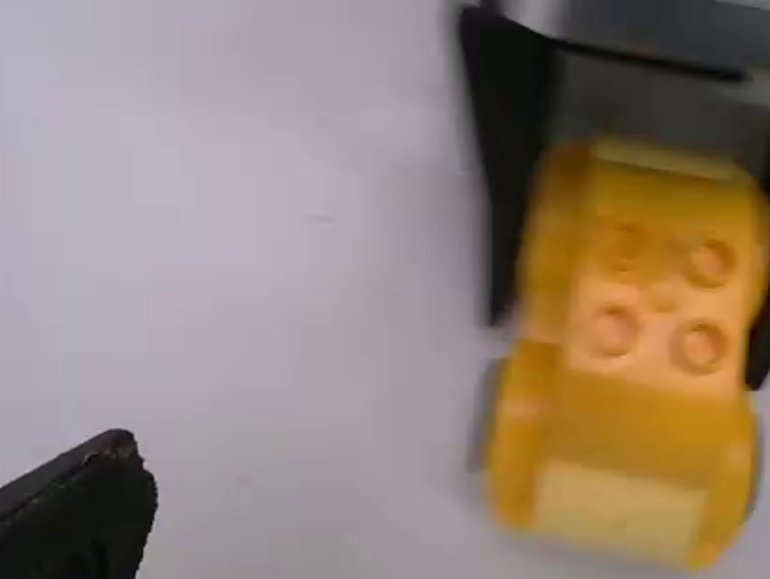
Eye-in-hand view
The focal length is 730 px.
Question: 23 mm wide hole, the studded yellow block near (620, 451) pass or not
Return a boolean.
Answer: false

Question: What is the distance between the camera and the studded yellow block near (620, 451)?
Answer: 14.3 cm

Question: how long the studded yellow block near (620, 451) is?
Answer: 8.5 cm

